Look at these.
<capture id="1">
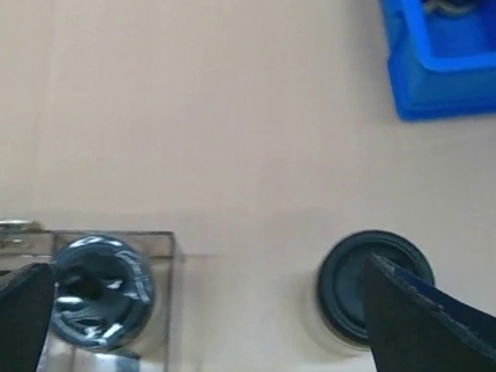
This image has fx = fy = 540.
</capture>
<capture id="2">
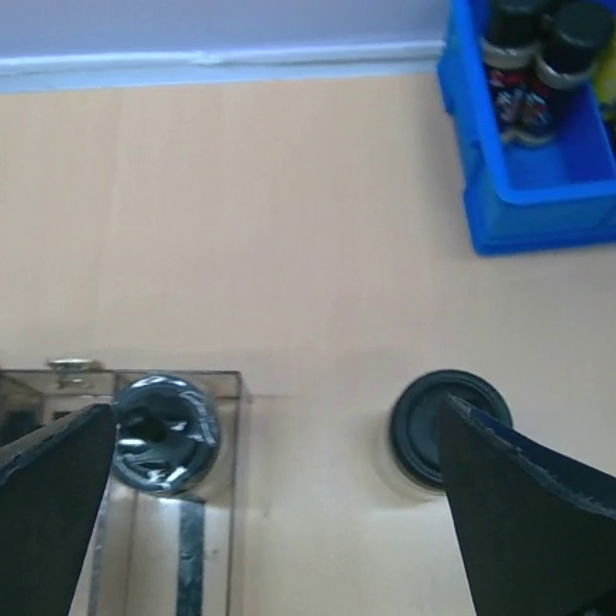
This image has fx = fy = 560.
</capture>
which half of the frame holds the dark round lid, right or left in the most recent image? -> left
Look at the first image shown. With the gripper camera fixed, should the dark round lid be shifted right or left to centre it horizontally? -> right
